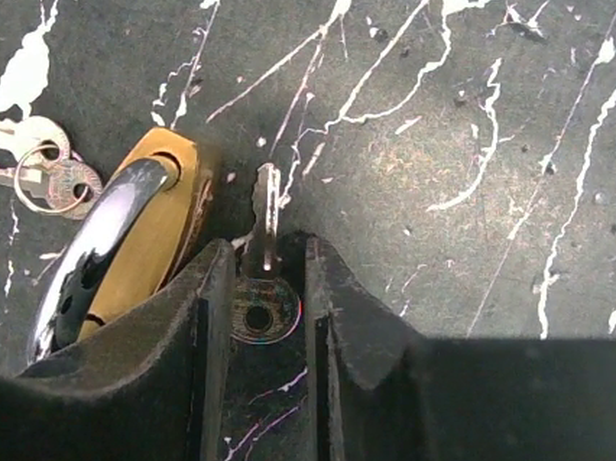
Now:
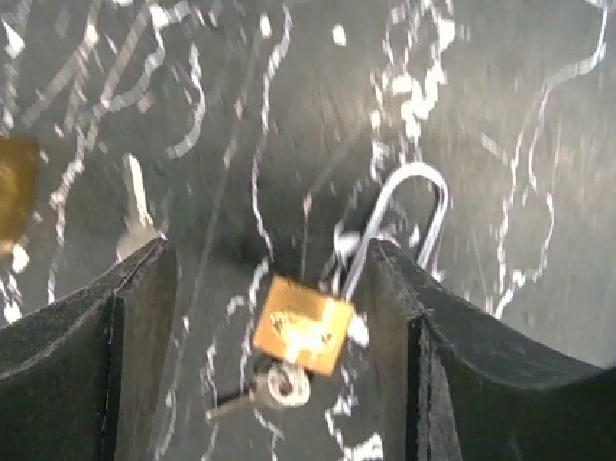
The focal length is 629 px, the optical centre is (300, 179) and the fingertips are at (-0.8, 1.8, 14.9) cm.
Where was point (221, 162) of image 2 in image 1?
[504, 233]
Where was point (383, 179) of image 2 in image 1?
out of view
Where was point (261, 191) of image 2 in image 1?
[553, 283]
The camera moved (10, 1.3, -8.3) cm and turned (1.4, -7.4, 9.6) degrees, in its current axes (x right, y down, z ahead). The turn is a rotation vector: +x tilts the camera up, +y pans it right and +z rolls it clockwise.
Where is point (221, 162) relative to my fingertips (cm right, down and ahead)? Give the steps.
In image 1: (504, 233)
Lens distortion: small
With the camera's turn undone = (504, 233) rotated by (-1.4, 7.4, -9.6) degrees = (606, 208)
Parallax in x = 606 - 221 = 385 px
Pixels from centre = 606 - 300 = 306 px
Depth = (focal length * move right - pixels from centre * move ahead) / parallax = (629 * 10 - 306 * (-8.3)) / 385 = (6290 - (-2539.8)) / 385 = 8829.8 / 385 = 22.9 cm
Right of the camera = (x - centre x) * depth / focal length = (221 - 300) * 22.9 / 629 = -2.9 cm
Down from the camera = (y - centre y) * depth / focal length = (162 - 179) * 22.9 / 629 = -0.6 cm
From the fingertips = (right, down, depth) - fingertips = (-2.9, -0.6, 22.9) - (-0.8, 1.8, 14.9) = (-2.1, -2.4, 8.0) cm
Between the fingers? no
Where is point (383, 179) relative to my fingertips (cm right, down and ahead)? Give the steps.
In image 1: out of view, so can't triangulate
Depth: about 22.2 cm
Right of the camera = (x - centre x) * depth / focal length = (383 - 300) * 22.2 / 629 = 2.9 cm
Down from the camera = (y - centre y) * depth / focal length = (179 - 179) * 22.2 / 629 = 0.0 cm
From the fingertips = (right, down, depth) - fingertips = (2.9, 0.0, 22.2) - (-0.8, 1.8, 14.9) = (3.7, -1.8, 7.3) cm
Between the fingers? no
